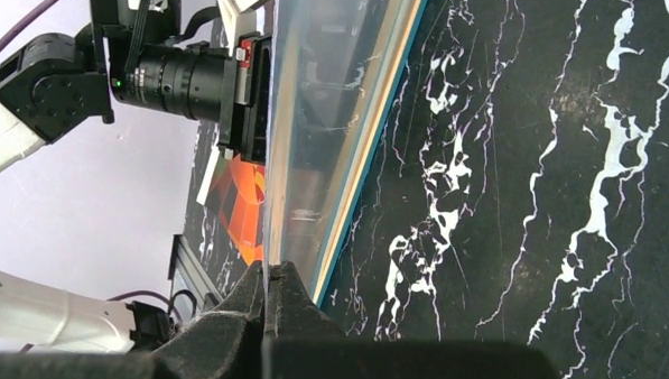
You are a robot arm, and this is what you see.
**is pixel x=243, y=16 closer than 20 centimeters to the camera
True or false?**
False

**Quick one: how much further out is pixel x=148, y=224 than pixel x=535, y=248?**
Approximately 58.4 centimeters.

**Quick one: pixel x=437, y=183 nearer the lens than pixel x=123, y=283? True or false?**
True

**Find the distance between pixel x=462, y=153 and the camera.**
Somewhere near 32.7 centimeters.

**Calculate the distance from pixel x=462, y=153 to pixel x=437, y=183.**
The distance is about 2.9 centimeters.

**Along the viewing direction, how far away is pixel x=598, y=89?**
Roughly 25.6 centimeters from the viewpoint.

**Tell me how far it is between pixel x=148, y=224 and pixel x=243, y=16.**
Straight line: 59.1 centimeters.

